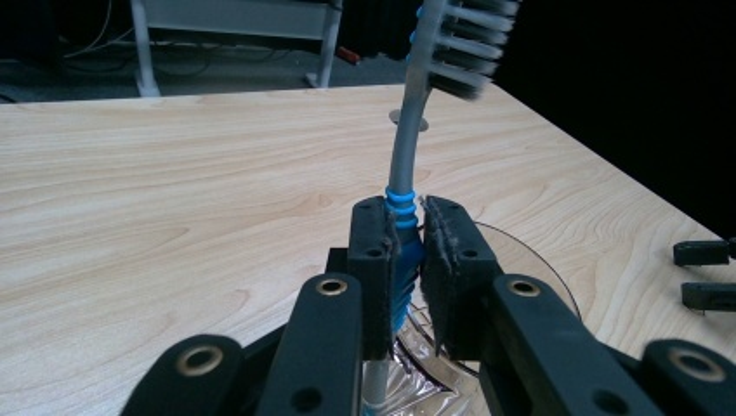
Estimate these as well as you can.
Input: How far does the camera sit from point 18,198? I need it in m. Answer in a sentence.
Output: From the lens, point 18,198 is about 0.237 m away.
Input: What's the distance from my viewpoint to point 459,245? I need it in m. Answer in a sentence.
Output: Point 459,245 lies at roughly 0.082 m from the camera.
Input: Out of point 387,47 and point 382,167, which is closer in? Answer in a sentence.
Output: Looking at point 387,47 and point 382,167, the camera sits closer to point 382,167.
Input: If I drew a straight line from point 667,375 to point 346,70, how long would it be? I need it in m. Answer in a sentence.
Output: The actual distance between point 667,375 and point 346,70 is close to 2.236 m.
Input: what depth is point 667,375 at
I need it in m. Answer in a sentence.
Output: The estimated depth of point 667,375 from the camera is 0.053 m.
